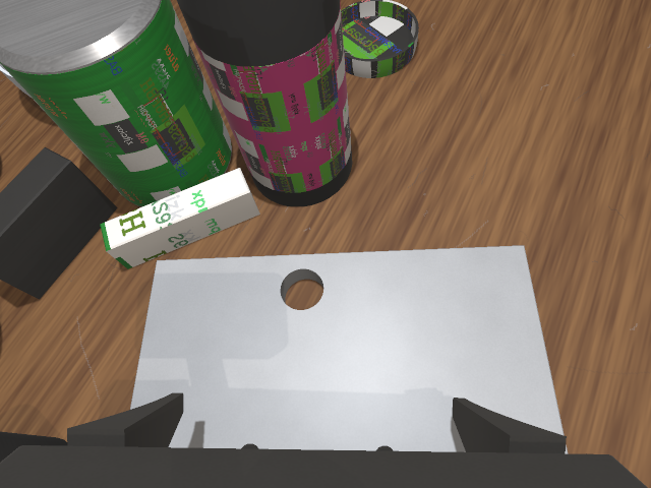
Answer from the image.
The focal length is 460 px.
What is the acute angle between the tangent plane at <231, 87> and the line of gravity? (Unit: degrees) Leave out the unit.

0

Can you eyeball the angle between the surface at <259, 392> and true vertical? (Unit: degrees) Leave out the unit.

90

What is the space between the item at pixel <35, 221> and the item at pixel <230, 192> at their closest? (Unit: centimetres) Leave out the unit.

1.9

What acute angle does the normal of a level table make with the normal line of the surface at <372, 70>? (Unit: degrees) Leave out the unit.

86

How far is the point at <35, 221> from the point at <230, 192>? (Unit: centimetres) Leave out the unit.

9.6

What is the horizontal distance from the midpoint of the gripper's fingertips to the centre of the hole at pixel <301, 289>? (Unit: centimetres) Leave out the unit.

5.8

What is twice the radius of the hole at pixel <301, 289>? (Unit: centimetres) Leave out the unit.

2.1

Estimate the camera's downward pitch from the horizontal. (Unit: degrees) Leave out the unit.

63

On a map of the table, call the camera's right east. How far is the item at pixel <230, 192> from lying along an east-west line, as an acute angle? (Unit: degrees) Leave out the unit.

23

